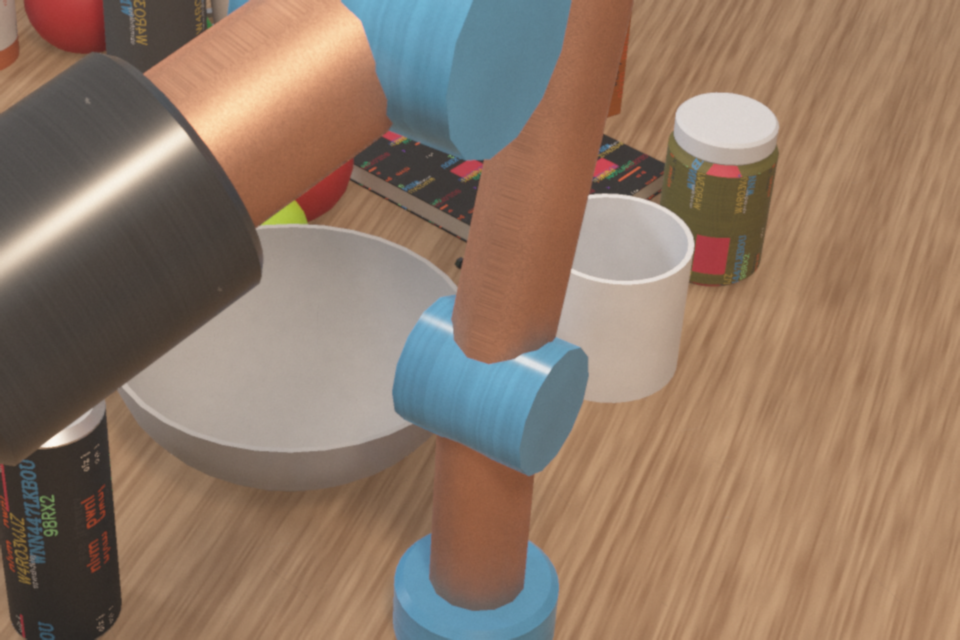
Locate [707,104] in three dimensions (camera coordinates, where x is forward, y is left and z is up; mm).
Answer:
(1159, -134, 127)

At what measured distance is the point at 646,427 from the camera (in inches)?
42.63

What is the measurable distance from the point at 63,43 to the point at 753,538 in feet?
2.00

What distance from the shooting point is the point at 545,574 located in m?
0.94

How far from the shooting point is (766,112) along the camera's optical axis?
1.16 meters

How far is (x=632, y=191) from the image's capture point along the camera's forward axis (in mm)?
1241

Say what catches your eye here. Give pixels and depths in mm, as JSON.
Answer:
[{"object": "bowl", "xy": [296, 366], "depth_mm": 1101}, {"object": "mug", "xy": [627, 312], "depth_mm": 1060}]

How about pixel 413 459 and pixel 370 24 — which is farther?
pixel 413 459

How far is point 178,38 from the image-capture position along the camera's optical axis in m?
1.27

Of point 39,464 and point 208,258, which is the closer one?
point 208,258

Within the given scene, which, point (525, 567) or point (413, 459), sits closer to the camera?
point (525, 567)

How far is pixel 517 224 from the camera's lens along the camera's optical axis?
2.657 ft

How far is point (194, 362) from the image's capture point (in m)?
1.08

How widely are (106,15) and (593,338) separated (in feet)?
1.37

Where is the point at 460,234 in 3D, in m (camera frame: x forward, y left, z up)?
(1.215, 0.012, 0.053)

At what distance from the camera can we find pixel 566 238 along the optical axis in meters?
0.82

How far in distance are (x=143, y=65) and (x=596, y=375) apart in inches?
15.35

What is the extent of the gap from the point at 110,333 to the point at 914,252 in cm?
86.4
